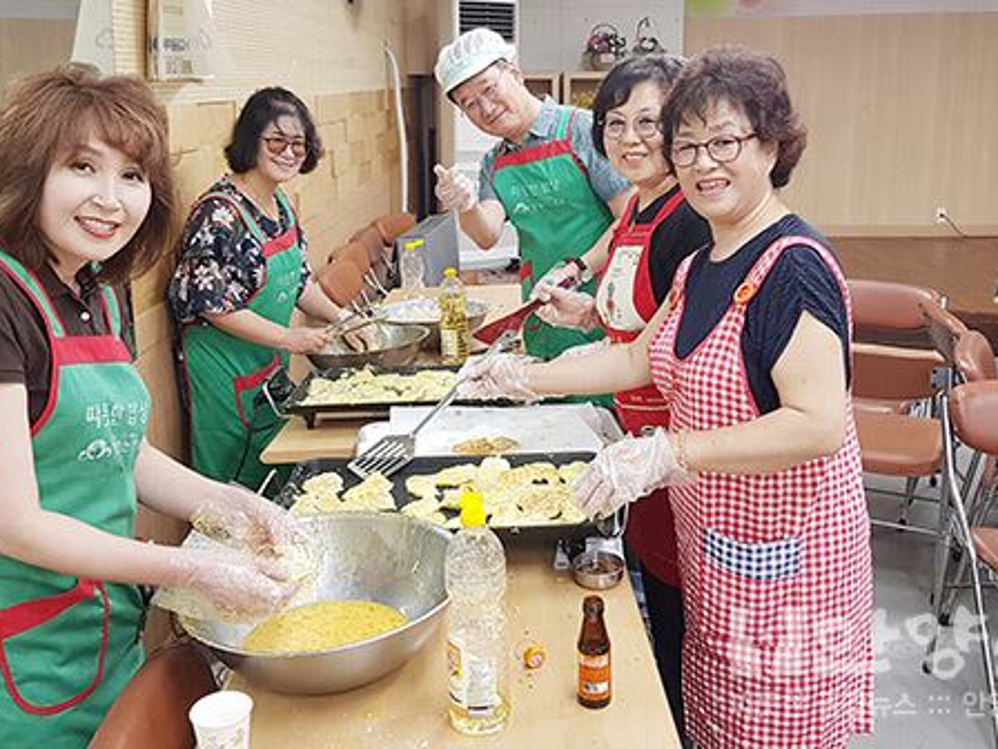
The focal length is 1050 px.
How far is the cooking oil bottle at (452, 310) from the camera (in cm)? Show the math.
Endpoints: (450, 267), (456, 365)
True size ≈ 28.9 cm
Apparent size = √((456 - 450)² + (365 - 267)²) = 98 px
Depth = focal length · true size / apparent size = 1050 · 28.9 / 98 = 309.6 cm
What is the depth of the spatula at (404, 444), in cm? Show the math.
Endpoints: (353, 474), (515, 339)
True size ≈ 41.3 cm
Apparent size = √((515 - 353)² + (474 - 339)²) = 211 px
Depth = focal length · true size / apparent size = 1050 · 41.3 / 211 = 205.5 cm
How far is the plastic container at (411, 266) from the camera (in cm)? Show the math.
Endpoints: (411, 238), (415, 294)
True size ≈ 22.4 cm
Apparent size = √((415 - 411)² + (294 - 238)²) = 56 px
Depth = focal length · true size / apparent size = 1050 · 22.4 / 56 = 420.0 cm
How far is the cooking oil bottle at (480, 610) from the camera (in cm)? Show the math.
Endpoints: (475, 487), (478, 735)
True size ≈ 32.0 cm
Apparent size = √((478 - 475)² + (735 - 487)²) = 248 px
Depth = focal length · true size / apparent size = 1050 · 32.0 / 248 = 135.5 cm
